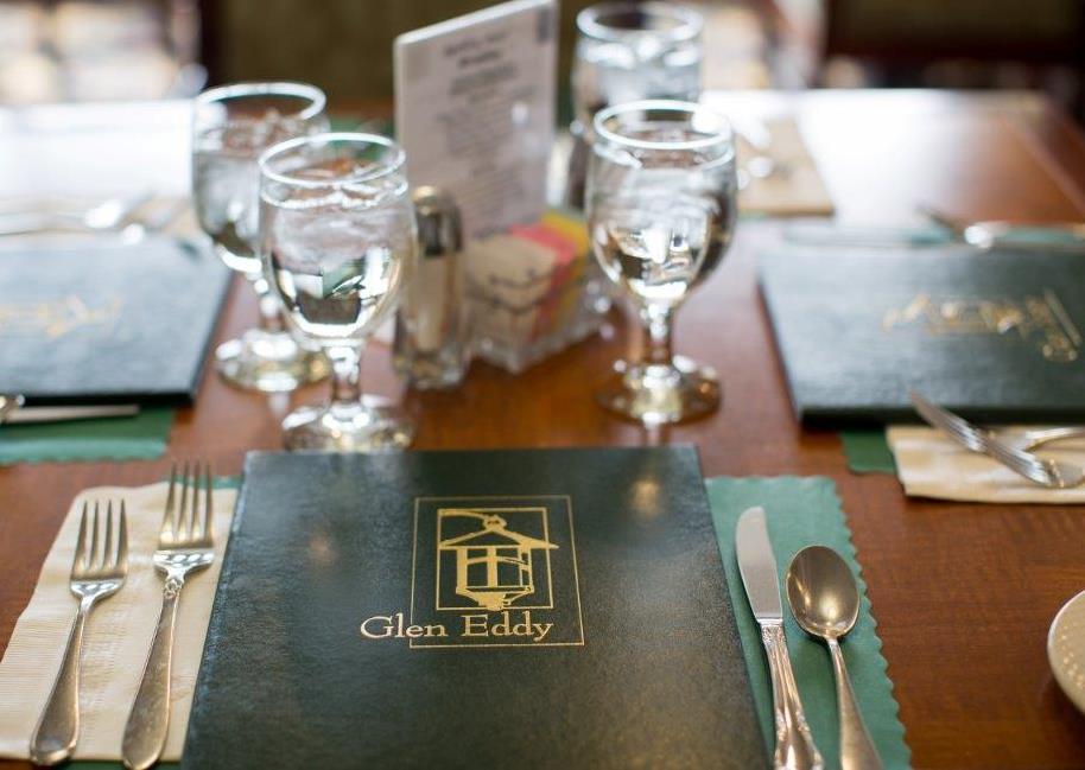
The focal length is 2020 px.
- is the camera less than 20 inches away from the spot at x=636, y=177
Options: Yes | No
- No
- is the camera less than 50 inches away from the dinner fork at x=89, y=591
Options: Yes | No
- Yes
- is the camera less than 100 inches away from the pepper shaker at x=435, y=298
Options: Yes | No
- Yes
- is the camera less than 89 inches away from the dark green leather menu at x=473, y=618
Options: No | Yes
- Yes
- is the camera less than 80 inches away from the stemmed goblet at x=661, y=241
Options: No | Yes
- Yes
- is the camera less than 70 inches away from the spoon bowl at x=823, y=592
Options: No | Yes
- Yes
